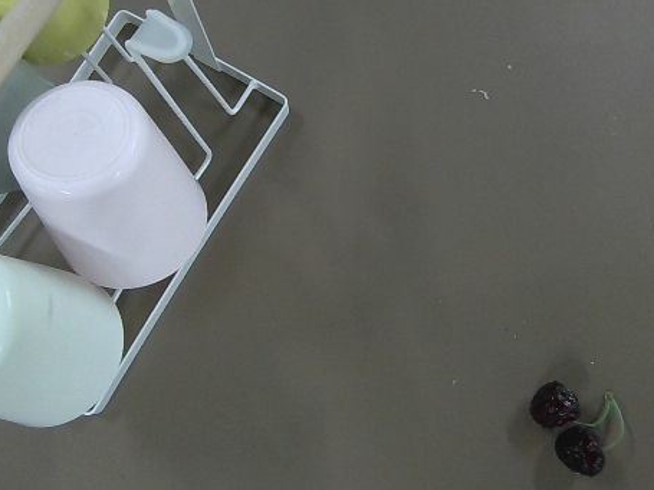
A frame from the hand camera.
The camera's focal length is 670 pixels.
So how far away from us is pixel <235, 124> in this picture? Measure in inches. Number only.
17.0
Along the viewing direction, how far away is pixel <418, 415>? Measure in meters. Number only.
0.395
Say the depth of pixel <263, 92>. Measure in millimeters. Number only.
434
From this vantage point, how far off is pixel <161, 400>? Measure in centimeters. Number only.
39.9
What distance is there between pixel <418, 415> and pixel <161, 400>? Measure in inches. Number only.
6.0
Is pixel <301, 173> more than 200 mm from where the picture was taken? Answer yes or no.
Yes.
